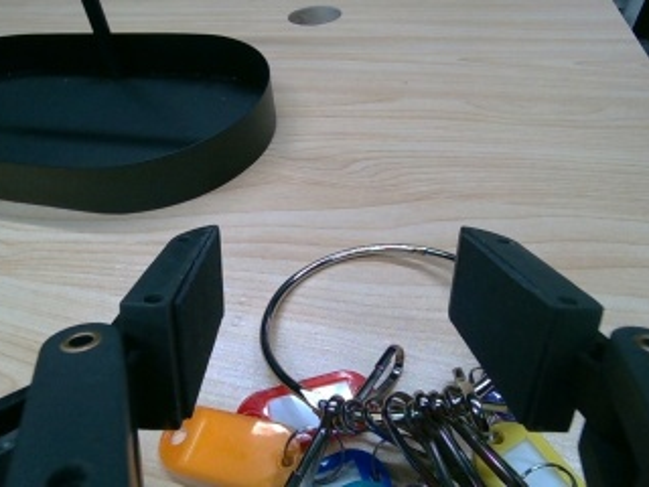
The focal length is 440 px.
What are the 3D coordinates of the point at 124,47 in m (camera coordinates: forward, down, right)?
(0.320, -0.146, -0.149)

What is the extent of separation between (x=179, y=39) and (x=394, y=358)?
273 mm

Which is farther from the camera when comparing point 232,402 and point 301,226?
point 301,226

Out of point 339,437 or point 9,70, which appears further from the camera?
point 9,70

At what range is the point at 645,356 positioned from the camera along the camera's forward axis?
0.064 metres

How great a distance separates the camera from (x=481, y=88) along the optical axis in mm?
291

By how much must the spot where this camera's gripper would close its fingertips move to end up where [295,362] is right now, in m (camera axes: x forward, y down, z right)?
(0.047, 0.037, -0.014)

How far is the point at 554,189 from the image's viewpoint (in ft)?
0.715

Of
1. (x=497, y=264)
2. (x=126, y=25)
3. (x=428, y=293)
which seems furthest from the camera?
(x=126, y=25)

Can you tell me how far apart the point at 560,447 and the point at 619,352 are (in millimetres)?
89

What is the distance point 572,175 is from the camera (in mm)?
225

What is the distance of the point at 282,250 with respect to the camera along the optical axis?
7.86 inches

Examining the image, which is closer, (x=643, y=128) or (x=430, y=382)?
(x=430, y=382)

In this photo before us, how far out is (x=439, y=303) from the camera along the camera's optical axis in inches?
6.88

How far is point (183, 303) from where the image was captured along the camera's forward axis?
0.074m

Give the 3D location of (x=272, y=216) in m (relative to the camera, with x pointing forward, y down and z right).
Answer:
(0.216, -0.013, -0.026)

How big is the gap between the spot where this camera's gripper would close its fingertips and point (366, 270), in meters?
0.078

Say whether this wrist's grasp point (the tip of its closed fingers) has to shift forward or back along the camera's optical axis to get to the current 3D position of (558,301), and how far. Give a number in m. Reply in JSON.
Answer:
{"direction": "back", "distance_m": 0.040}

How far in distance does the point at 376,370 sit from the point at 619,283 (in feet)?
0.354

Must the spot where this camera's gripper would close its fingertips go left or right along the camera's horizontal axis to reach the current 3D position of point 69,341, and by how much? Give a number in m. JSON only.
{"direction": "left", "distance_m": 0.043}

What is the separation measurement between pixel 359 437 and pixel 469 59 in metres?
0.281

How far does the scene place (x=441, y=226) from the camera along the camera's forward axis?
0.205 metres

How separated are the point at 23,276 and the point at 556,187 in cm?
25.7

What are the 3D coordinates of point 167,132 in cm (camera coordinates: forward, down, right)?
(27.3, -7.0, -9.9)

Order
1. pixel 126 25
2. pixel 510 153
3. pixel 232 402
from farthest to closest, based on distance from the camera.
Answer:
pixel 126 25 > pixel 510 153 > pixel 232 402

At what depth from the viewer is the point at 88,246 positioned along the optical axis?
0.208 m

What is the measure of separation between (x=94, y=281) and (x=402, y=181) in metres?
0.155
